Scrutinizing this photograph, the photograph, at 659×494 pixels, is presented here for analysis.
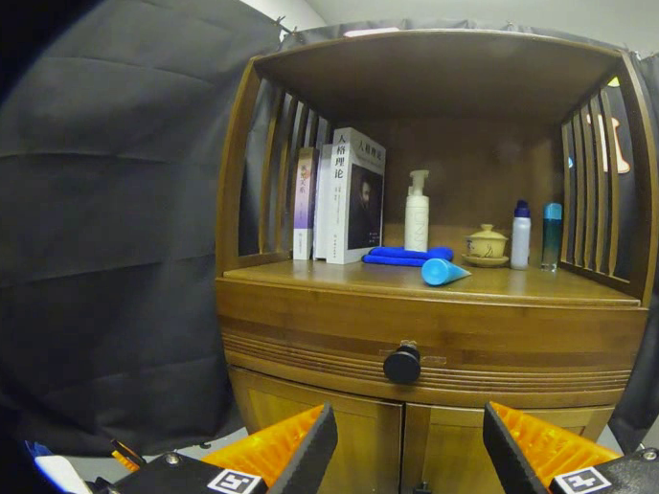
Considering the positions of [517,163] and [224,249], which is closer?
[224,249]

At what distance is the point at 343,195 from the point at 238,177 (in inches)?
7.10

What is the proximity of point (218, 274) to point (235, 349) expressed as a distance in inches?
4.75

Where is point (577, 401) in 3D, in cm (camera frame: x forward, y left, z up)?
(22.5, -26.5, -19.8)

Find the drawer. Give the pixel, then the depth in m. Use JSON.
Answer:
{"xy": [431, 341], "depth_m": 0.296}

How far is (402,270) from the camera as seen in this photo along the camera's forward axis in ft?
1.508

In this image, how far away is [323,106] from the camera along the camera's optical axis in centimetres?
62.6

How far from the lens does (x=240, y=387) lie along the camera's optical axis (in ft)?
1.365

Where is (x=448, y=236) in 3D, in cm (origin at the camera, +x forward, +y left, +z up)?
(63.7, -25.3, 2.8)

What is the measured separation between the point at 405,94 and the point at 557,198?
40.5cm

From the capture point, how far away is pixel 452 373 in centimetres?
28.7

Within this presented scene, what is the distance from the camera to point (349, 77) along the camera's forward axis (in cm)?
46.9

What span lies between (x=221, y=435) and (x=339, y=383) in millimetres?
947

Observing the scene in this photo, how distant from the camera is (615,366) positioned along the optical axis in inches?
8.19

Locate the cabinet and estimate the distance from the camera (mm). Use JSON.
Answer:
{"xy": [431, 456], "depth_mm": 300}

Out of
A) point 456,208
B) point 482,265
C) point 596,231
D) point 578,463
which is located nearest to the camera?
point 578,463

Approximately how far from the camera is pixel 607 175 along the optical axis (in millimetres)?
327

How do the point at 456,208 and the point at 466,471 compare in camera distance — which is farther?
the point at 456,208

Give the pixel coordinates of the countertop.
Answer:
(544,286)

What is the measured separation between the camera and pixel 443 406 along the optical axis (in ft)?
0.962
